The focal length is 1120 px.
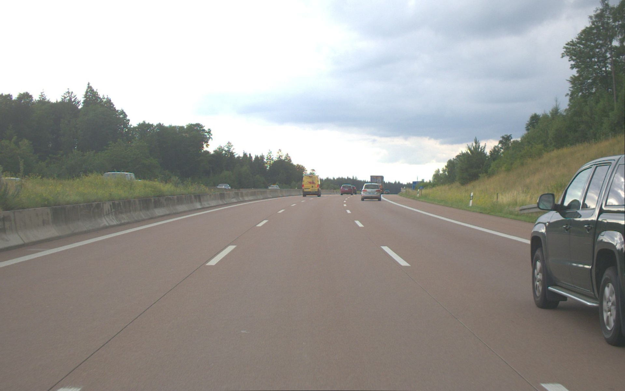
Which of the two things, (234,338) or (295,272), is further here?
(295,272)

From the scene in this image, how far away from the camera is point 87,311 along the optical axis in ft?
41.9

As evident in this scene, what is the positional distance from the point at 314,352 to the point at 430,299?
4592mm

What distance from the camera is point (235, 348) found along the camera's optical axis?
10087 millimetres

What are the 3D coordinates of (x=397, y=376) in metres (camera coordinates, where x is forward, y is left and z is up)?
(8.76, -0.69, -1.44)

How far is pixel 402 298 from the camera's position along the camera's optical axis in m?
14.4

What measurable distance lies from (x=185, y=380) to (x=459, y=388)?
81.7 inches

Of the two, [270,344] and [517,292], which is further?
[517,292]

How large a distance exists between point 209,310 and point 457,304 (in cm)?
317

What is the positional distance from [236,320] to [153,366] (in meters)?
3.11

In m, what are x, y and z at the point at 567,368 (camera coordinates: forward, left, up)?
(9.17, -2.12, -1.44)

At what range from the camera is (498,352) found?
10.0m

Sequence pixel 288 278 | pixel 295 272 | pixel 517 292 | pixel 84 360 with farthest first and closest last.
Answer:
pixel 295 272 → pixel 288 278 → pixel 517 292 → pixel 84 360

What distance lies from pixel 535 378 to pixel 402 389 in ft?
3.90

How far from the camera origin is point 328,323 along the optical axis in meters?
11.9

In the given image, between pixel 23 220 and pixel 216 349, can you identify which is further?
pixel 23 220

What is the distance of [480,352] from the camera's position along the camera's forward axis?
32.9ft

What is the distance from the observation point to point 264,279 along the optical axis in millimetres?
17173

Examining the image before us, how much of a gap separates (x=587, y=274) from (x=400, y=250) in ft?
43.4

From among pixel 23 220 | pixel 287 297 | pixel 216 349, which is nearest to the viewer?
pixel 216 349

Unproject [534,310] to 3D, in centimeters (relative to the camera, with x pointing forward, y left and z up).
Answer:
(1336, -268, -141)

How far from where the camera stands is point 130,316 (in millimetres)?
12350

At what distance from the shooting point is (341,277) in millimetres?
17611
